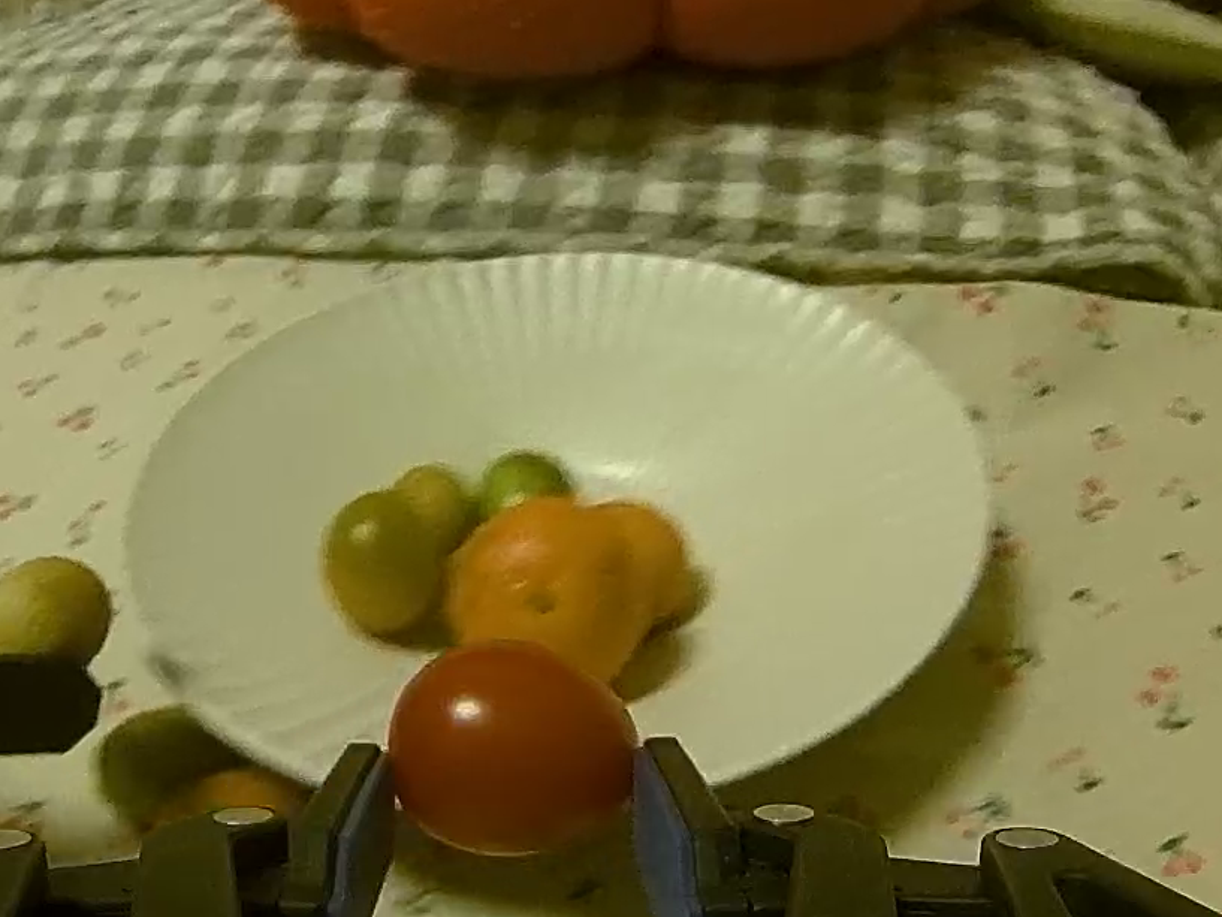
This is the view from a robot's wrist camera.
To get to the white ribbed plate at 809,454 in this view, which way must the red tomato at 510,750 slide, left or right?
Right.
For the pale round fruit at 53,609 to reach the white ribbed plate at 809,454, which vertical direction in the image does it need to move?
Up.
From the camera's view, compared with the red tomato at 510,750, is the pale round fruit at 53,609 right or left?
Left.
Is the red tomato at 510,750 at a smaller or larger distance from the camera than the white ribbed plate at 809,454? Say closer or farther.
Closer.
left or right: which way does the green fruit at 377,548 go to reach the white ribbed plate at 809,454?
Right.
